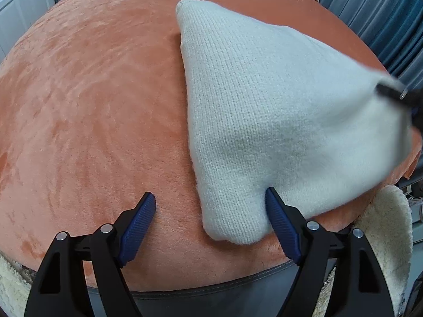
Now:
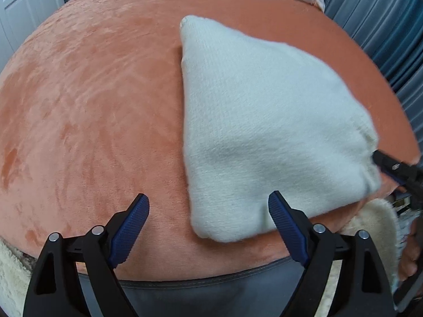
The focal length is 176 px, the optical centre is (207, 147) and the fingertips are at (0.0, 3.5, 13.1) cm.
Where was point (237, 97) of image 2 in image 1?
[247, 79]
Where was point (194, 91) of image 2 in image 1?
[197, 75]
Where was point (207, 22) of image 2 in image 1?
[205, 3]
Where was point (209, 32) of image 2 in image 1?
[208, 12]
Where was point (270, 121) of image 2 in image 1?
[286, 107]
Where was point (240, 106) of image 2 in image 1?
[251, 90]
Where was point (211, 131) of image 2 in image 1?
[220, 119]
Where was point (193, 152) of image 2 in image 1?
[201, 145]
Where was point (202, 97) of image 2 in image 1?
[206, 81]
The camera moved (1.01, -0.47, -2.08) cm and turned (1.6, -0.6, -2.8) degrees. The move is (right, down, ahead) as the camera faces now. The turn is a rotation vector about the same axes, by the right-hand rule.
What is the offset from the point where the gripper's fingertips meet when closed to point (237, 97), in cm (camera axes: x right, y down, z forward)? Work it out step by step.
Match in image 1: (247, 79)
Lens distortion: too large to triangulate
Depth ≈ 14.7 cm
Right of the camera ≈ 2.6 cm
Down from the camera ≈ -4.3 cm
Offset = (right, down, depth) − fingertips = (2.6, -4.3, 14.7) − (0.0, 3.5, 13.1) = (2.6, -7.8, 1.6) cm
Between the fingers? no
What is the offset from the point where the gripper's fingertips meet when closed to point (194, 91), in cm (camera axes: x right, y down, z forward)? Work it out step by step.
Match in image 1: (197, 75)
Lens distortion: too large to triangulate
Depth ≈ 16.5 cm
Right of the camera ≈ -1.2 cm
Down from the camera ≈ -5.5 cm
Offset = (right, down, depth) − fingertips = (-1.2, -5.5, 16.5) − (0.0, 3.5, 13.1) = (-1.2, -9.0, 3.4) cm
Between the fingers? no
